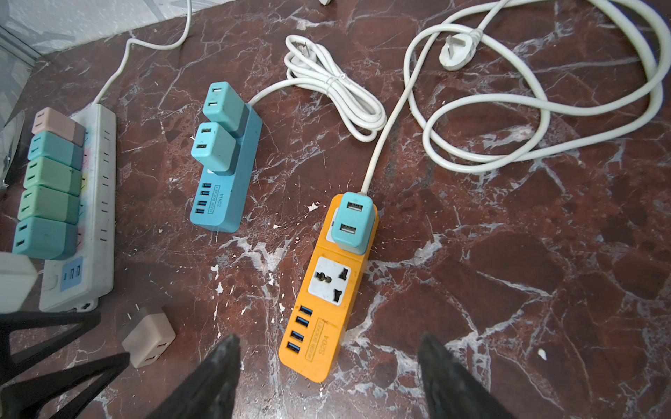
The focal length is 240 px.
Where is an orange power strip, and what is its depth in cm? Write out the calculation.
Location: (327, 294)
Edges: (303, 279), (355, 297)
Span in the image = √((355 - 303)² + (297 - 279)²) = 55 px
Physical span ≈ 5.2 cm
Depth = focal length · physical span / span in the image = 240 · 5.2 / 55 = 22.7 cm
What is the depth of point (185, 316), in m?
0.28
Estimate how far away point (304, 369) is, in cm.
20.8
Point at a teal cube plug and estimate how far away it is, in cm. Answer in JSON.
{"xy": [215, 150], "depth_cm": 25.2}
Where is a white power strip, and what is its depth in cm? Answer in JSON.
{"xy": [78, 280], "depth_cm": 29.6}
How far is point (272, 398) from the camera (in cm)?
23.5
